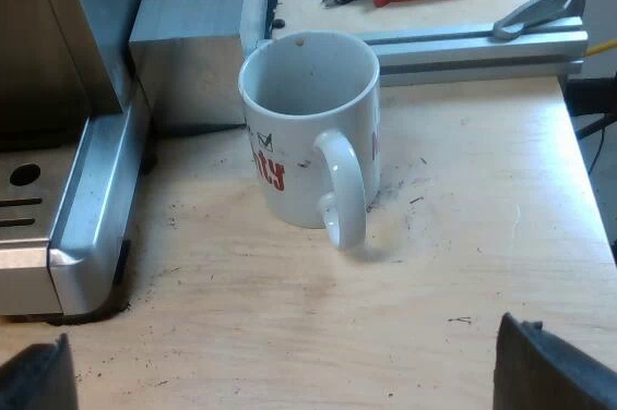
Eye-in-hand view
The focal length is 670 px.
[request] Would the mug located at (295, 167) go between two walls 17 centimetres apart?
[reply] yes
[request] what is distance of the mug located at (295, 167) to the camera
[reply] The mug located at (295, 167) appears at a camera distance of 39.6 centimetres.
